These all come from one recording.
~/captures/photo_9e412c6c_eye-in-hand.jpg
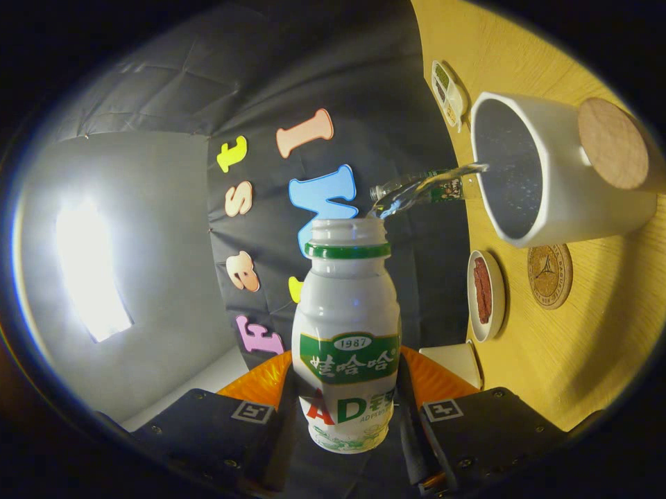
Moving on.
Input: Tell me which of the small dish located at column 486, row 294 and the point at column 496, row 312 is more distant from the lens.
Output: The small dish located at column 486, row 294
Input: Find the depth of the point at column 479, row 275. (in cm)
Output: 36.8 cm
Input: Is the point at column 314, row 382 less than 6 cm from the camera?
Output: No
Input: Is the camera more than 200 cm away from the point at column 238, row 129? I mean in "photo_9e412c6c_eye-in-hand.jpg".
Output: No
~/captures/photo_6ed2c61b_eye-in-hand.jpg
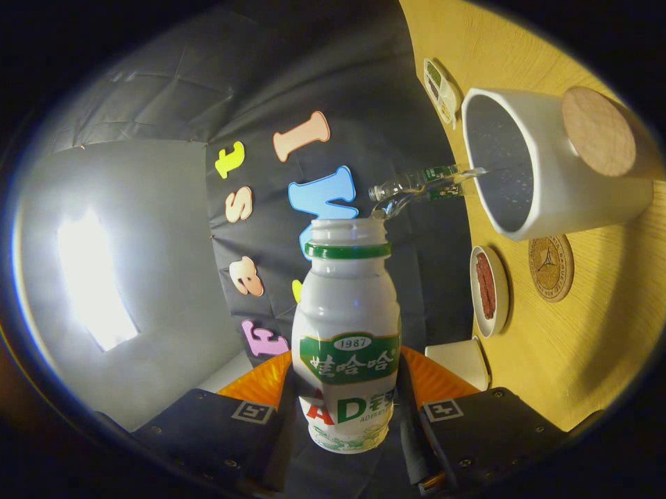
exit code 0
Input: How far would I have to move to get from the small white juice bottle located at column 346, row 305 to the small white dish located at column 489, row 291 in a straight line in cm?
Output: 35.4 cm
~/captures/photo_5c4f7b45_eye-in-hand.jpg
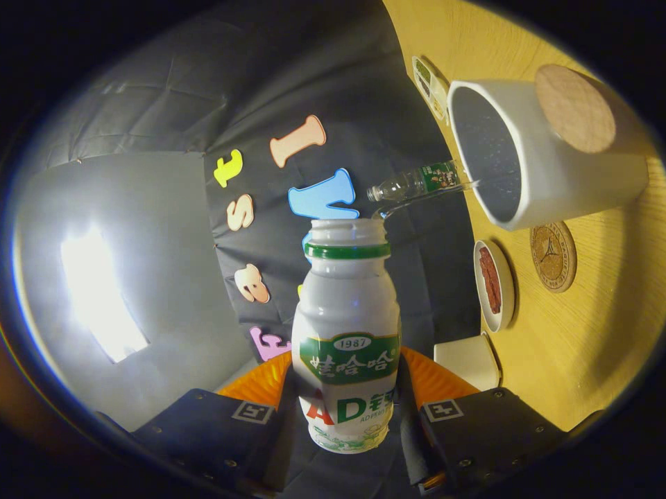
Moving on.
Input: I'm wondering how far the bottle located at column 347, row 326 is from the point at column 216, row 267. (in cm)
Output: 173.0 cm
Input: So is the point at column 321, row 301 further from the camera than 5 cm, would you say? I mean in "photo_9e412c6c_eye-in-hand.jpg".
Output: Yes
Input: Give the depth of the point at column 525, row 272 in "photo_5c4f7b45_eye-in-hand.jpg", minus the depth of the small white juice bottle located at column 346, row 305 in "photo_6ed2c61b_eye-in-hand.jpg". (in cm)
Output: 13.6 cm
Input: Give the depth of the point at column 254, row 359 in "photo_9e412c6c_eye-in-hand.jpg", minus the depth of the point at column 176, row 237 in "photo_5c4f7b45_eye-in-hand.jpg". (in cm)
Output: -20.2 cm
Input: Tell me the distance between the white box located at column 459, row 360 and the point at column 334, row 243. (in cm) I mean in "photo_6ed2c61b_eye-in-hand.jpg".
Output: 48.8 cm
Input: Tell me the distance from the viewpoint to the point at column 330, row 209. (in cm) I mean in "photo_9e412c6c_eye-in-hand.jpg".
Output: 82.9 cm
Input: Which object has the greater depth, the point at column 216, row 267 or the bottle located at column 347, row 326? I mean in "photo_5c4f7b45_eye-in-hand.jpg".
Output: The point at column 216, row 267
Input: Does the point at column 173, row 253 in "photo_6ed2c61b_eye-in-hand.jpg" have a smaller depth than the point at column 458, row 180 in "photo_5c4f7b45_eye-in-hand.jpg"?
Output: No
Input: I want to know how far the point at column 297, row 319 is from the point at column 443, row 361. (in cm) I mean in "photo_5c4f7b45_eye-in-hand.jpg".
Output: 47.0 cm
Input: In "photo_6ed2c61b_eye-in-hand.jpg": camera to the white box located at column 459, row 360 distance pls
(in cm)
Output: 38.4 cm
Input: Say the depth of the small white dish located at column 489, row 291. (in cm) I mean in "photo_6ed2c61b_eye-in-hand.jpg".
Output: 31.9 cm
